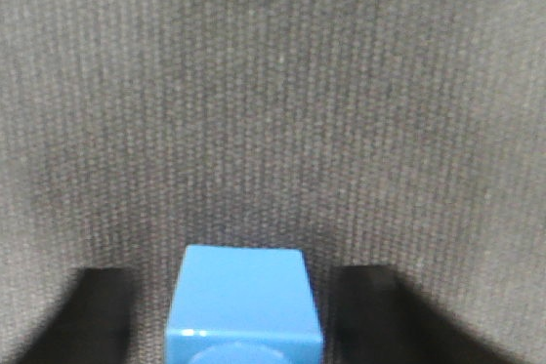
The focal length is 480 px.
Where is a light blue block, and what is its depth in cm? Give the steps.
Location: (245, 336)
Edges: (166, 332), (321, 336)
Apparent size = sqrt((321 - 166)^2 + (336 - 332)^2) = 155 px
Physical size ≈ 2.7 cm
Distance = focal length * physical size / apparent size = 480 * 2.7 / 155 = 8.4 cm
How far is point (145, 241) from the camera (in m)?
0.127
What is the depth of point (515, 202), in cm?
12.1
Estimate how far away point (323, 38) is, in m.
0.110
